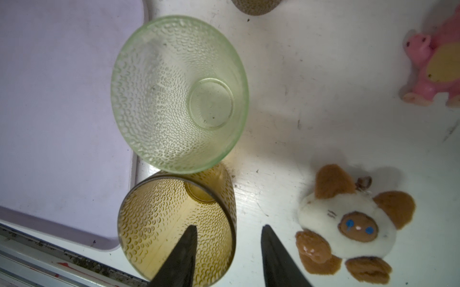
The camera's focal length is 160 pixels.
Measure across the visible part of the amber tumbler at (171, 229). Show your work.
True span ≈ 7.3 cm
Edges: (119, 237), (236, 221)
Apparent span = √((236 − 119)² + (237 − 221)²) = 118 px
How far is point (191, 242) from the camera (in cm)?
8.1
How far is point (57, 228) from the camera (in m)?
0.198
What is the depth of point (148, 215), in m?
0.118
